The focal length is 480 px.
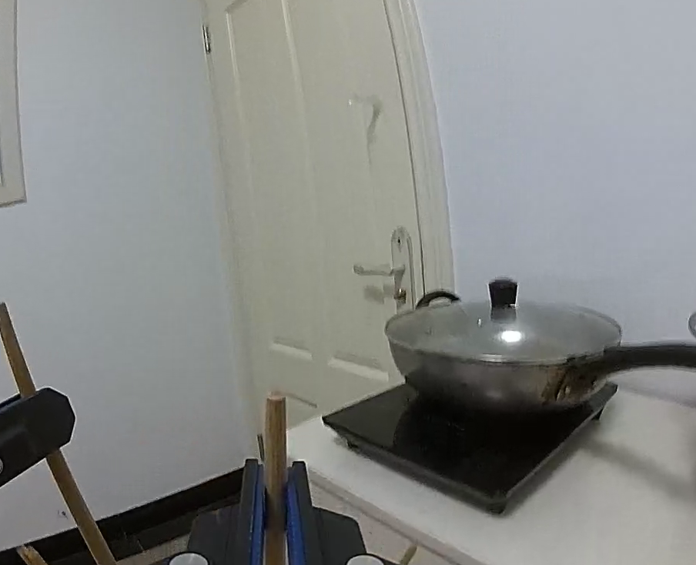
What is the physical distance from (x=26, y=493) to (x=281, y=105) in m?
1.522

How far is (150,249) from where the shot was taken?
1529 mm

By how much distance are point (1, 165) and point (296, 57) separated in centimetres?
97.8

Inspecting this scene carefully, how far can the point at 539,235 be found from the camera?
800 millimetres

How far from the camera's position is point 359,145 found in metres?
1.094

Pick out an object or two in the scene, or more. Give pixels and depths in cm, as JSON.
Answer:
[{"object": "black hob", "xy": [466, 447], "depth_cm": 49.5}]

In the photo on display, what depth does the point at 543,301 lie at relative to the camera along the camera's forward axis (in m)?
0.809

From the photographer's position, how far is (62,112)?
4.317 ft

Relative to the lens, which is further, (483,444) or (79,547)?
(79,547)

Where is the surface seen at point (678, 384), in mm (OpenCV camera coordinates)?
(543, 134, 623)

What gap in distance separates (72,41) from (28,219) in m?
0.664

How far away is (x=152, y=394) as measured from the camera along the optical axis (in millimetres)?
1541

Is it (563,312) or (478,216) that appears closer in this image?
(563,312)

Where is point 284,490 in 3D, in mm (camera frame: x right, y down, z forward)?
(-14, 49, 105)

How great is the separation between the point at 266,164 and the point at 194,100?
48.3 cm

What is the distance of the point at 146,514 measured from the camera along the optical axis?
151.0 centimetres

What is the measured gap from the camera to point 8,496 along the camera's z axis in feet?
3.925

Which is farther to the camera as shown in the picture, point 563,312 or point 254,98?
point 254,98
